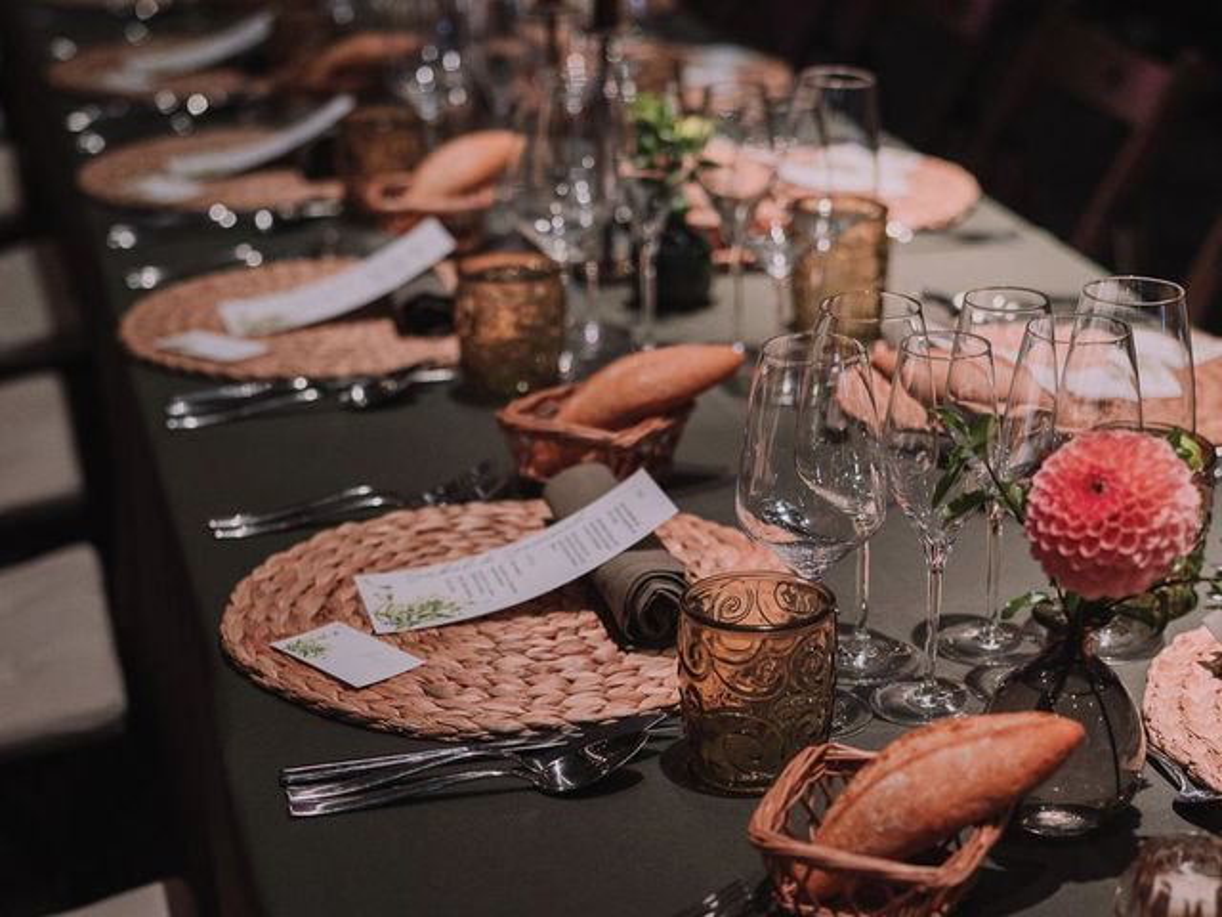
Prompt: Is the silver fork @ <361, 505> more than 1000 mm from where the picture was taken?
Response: yes

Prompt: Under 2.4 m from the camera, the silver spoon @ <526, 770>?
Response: yes

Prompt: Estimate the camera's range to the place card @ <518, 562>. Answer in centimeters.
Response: approx. 168.5 cm

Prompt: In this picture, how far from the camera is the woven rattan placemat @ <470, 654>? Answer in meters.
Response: approx. 1.592 m

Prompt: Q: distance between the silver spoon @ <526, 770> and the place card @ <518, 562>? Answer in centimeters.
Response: approx. 24.0 cm

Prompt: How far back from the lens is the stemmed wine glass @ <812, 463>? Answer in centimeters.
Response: approx. 150.3 cm

